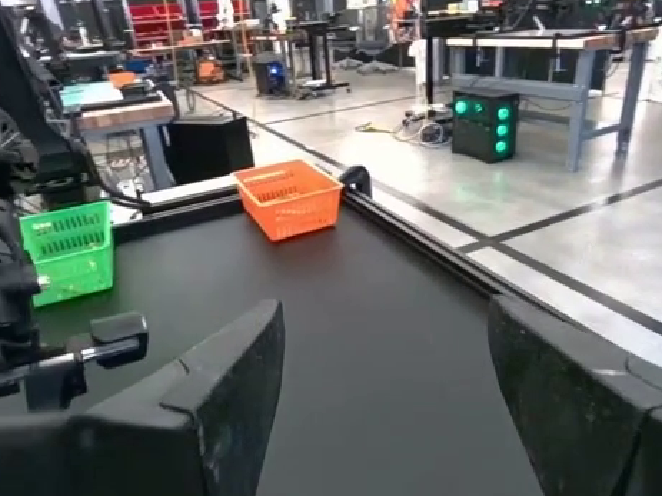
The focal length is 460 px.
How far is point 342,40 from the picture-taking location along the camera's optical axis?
5.166 metres

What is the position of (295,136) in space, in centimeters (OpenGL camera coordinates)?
(-32.5, 102.5, -423.8)

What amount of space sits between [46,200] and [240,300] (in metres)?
0.332

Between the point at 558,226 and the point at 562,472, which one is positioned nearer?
the point at 562,472

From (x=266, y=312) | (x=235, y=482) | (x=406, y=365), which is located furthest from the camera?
(x=406, y=365)

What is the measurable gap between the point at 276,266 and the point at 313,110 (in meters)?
4.732

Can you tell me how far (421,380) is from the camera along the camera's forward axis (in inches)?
13.60

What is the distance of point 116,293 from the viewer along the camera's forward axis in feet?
1.683

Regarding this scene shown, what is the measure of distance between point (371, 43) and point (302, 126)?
1293mm

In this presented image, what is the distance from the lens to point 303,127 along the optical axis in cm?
449.3

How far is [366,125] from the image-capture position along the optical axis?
4.378 metres

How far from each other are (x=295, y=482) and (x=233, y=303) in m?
0.220

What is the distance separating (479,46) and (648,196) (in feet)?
4.985

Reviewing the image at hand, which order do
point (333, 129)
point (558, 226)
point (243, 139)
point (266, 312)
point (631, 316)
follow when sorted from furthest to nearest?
point (333, 129) > point (243, 139) > point (558, 226) > point (631, 316) > point (266, 312)

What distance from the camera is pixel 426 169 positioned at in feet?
10.619

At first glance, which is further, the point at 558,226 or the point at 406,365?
the point at 558,226

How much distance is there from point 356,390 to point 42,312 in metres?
0.358

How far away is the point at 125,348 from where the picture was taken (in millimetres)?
305

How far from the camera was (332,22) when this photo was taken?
4967 mm

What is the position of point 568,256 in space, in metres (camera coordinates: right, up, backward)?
(1.062, -0.038, -2.028)

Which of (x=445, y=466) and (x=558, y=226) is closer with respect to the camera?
(x=445, y=466)

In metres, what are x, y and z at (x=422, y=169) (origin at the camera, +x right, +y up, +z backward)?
(0.649, 0.557, -3.246)

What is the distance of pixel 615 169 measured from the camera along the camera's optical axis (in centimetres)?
287.8
